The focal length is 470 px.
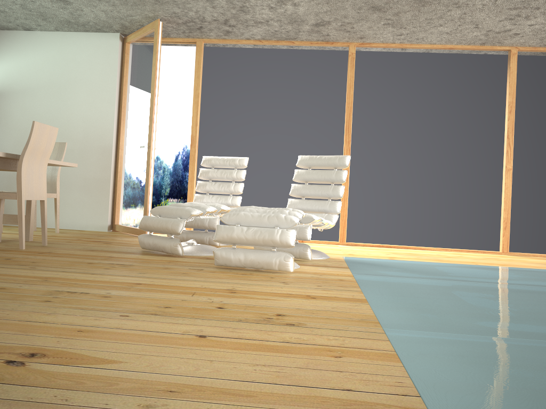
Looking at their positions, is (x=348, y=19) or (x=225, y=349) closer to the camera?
(x=225, y=349)

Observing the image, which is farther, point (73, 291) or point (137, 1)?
point (137, 1)

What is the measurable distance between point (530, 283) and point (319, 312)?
2.06 metres

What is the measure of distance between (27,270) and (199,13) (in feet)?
11.0

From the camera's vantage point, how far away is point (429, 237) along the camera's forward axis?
5.60 metres

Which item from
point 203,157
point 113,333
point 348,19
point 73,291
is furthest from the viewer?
point 203,157

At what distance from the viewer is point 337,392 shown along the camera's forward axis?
48.3 inches

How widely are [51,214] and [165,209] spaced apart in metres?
2.57

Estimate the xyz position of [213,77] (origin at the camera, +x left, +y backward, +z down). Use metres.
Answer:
(0.74, -5.86, -1.40)

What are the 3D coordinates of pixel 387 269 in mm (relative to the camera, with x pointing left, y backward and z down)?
(-900, -3703, 619)

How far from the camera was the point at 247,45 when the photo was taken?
19.1 feet

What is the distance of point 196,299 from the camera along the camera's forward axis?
226 centimetres

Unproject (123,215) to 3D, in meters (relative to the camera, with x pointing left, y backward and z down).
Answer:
(1.80, -5.68, 0.31)

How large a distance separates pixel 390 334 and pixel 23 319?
4.53 ft

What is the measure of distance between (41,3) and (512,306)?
5.19 m

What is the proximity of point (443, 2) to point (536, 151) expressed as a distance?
88.0 inches

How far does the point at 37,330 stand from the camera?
64.0 inches

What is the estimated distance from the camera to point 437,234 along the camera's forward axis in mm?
5590

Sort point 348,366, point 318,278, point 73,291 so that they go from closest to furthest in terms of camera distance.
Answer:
1. point 348,366
2. point 73,291
3. point 318,278

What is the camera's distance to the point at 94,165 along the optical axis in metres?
5.80

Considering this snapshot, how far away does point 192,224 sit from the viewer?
182 inches

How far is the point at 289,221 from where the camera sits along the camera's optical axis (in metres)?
3.28

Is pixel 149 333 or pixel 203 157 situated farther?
pixel 203 157
